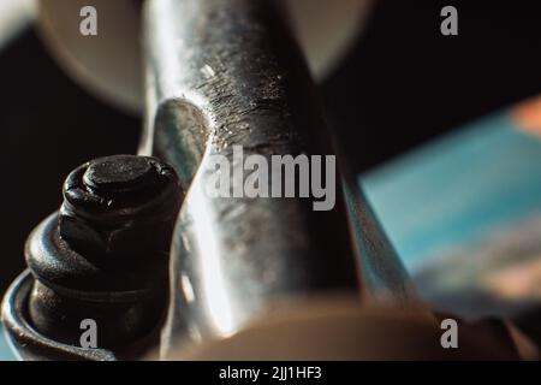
Tell me: pixel (100, 236) or pixel (299, 329), which is nearer the camera?
=> pixel (299, 329)
camera to the kingpin nut near (118, 207) distance pls
Report lengths in inches. No need to be exact. Number only.
=> 5
What's the depth of pixel (83, 274) in this frame (inches)? No need to be exact. Number only.
=> 5
From this vantage point, how far off is pixel (119, 187) (inches)? No need to be exact. Number only.
=> 5
